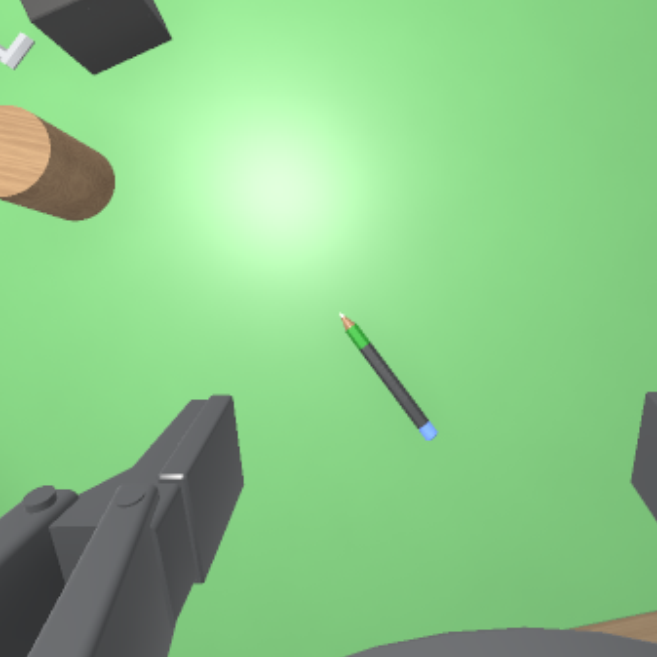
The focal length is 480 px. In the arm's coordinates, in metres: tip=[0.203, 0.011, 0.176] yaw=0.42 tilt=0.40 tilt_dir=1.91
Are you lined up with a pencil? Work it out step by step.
Pencil: pixel (388, 379)
Going straight down, the gripper lands at: (399, 362)
Gap right in the image ≈ -0.007 m
Gap up in the image ≈ -0.009 m
Image right, in the arm's axes = (cos(yaw), sin(yaw)) = (cos(0.42), sin(0.42)) = (0.913, 0.408)
Image up, in the arm's axes = (-sin(yaw), cos(yaw)) = (-0.408, 0.913)
Move = gap right × image right + gap up × image up = -0.007 × (0.913, 0.408) + (-0.009) × (-0.408, 0.913) = (-0.003, -0.011) m
Goal = tip + move = (0.203, 0.011) + (-0.003, -0.011) = (0.200, 0.000) m
Length of the move = √((-0.003)² + (-0.011)²) = 0.011 m
Lined up (within 0.02 m)? 0.011 < 0.02, so yes
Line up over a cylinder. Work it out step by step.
Cylinder: pixel (32, 164)
Going straight down, the gripper lands at: (399, 362)
Gap right in the image ≈ -0.189 m
Gap up in the image ≈ 0.107 m
Image right, in the arm's axes = (cos(yaw), sin(yaw)) = (cos(0.42), sin(0.42)) = (0.913, 0.408)
Image up, in the arm's axes = (-sin(yaw), cos(yaw)) = (-0.408, 0.913)
Move = gap right × image right + gap up × image up = -0.189 × (0.913, 0.408) + 0.107 × (-0.408, 0.913) = (-0.216, 0.021) m
Goal = tip + move = (0.203, 0.011) + (-0.216, 0.021) = (-0.013, 0.032) m
Length of the move = √((-0.216)² + 0.021²) = 0.217 m
Lined up to begin with (within 0.02 m)? 0.217 ≥ 0.02, so no
